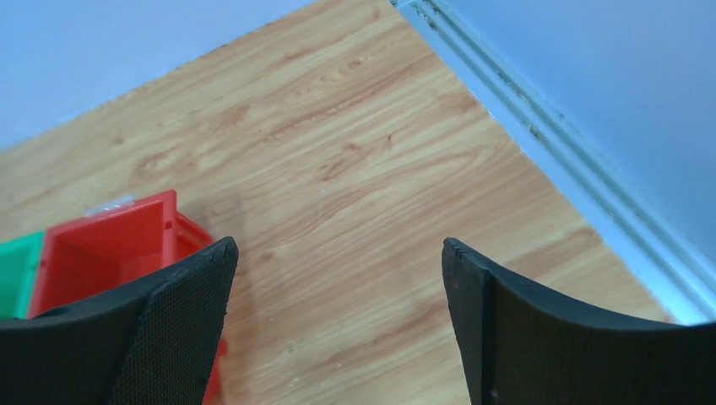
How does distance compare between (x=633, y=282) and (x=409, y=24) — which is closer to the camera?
(x=633, y=282)

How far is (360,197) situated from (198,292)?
24.9 centimetres

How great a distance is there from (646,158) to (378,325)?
280mm

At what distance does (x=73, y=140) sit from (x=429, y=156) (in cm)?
46.8

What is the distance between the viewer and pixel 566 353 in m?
0.063

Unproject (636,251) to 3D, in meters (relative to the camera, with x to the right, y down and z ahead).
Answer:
(0.233, 0.042, 0.297)

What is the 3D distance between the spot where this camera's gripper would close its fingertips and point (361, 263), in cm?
17.8

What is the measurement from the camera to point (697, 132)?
270 mm

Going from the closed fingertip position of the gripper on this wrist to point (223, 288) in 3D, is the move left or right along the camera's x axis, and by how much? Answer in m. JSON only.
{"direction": "left", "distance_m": 0.042}

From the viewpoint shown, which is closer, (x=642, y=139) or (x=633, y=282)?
(x=633, y=282)

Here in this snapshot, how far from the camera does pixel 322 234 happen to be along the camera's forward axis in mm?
344

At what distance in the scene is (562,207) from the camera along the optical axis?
310mm

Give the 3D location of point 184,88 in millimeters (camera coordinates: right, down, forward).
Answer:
(-228, -150, 483)

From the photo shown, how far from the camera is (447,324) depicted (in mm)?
286

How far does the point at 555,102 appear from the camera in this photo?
1.291ft

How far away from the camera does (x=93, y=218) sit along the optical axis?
309mm

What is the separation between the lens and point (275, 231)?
0.355 meters

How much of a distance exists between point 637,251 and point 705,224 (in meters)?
0.059

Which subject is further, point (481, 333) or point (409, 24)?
point (409, 24)

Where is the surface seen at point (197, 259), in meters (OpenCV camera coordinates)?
(-0.050, 0.019, 0.115)

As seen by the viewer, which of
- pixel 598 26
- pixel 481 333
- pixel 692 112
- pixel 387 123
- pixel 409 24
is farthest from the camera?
pixel 409 24

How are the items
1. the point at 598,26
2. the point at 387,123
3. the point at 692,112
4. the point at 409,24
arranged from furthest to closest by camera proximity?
the point at 409,24, the point at 387,123, the point at 598,26, the point at 692,112

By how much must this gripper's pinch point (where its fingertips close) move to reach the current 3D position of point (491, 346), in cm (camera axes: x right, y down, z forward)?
(4.3, 2.0, -5.2)

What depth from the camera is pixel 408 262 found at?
31.5 cm

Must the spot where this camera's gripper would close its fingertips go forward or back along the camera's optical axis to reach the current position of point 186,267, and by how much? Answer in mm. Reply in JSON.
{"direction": "back", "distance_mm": 42}

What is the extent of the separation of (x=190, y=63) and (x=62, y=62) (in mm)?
147

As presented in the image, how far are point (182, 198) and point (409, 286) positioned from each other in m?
0.263
